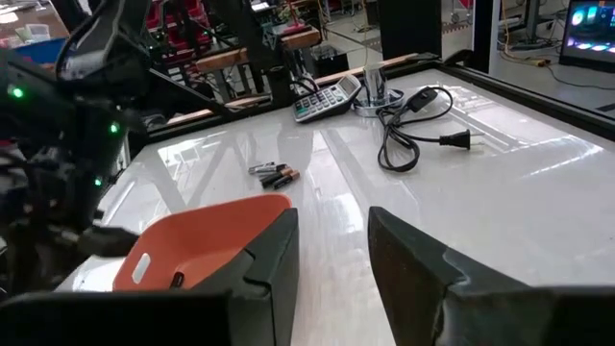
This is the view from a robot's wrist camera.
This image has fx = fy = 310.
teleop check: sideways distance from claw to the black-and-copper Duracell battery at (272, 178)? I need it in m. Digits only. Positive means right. -0.058
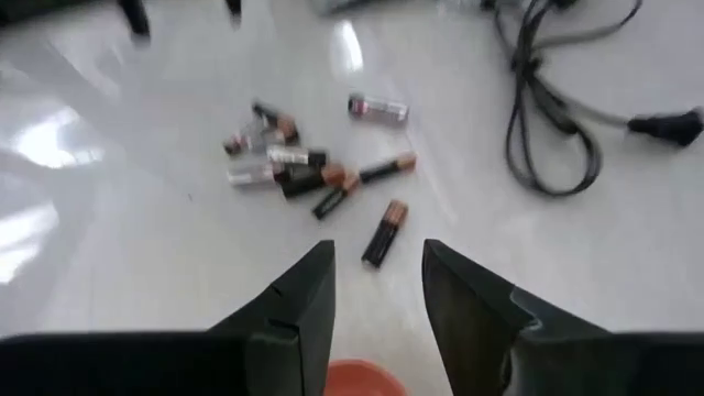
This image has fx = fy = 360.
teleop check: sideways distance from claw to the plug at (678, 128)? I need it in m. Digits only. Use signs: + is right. 0.203
